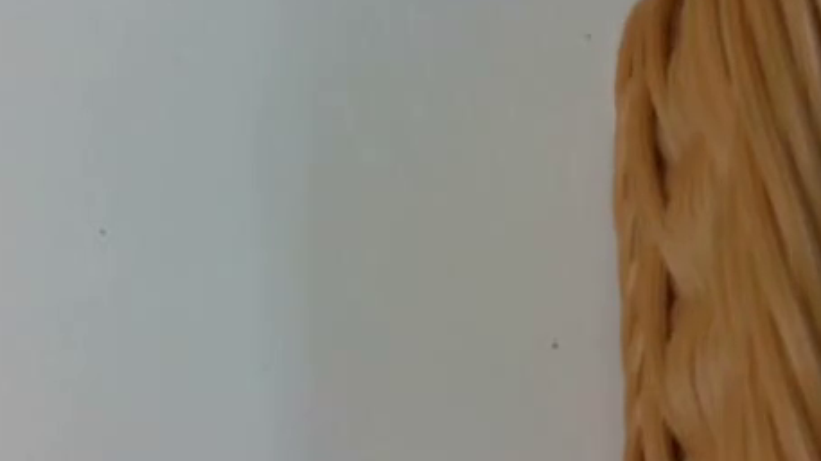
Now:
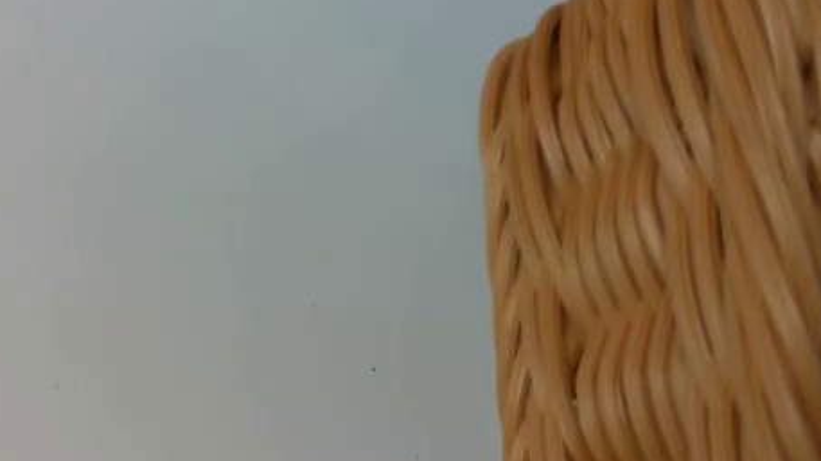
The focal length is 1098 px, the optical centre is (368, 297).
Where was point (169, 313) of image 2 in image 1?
[290, 66]
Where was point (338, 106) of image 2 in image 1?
out of view
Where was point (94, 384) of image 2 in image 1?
[160, 213]
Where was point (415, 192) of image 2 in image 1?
out of view
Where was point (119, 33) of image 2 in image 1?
out of view
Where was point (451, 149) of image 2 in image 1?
out of view
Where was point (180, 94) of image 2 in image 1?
out of view
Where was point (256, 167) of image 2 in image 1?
out of view
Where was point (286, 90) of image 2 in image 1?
out of view
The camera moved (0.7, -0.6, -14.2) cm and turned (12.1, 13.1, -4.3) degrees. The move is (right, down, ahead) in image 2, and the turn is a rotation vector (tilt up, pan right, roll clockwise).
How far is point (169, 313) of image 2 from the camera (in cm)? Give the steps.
Same point in image 1: (290, 66)
Lens distortion: small
Corrected for the turn = (290, 66) rotated by (-12.1, -13.1, 4.3) degrees = (42, 282)
Shift in x = 42 - 169 = -127 px
Pixels from centre = 42 - 368 = -326 px
Depth = (focal length * move right - pixels from centre * move ahead) / shift = (1098 * 0.7 - (-326) * (-14.2)) / (-127) = (768.6 - 4629.2) / (-127) = -3860.6 / (-127) = 30.4 cm
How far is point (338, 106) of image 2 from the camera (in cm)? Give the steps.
Same point in image 1: out of view, so can't triangulate
Depth by eye: about 34.9 cm
